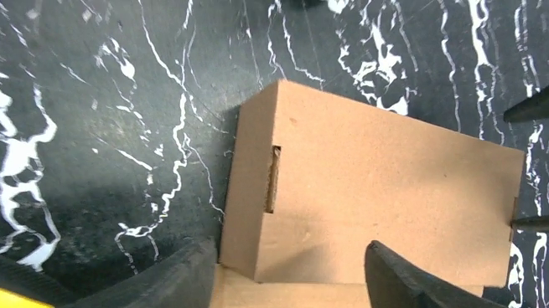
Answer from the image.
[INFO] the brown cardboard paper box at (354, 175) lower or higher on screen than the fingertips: higher
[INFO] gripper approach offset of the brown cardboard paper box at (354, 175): 42 mm
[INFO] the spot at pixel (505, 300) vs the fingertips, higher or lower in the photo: lower
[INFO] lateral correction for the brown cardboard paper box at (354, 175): 31 mm to the right
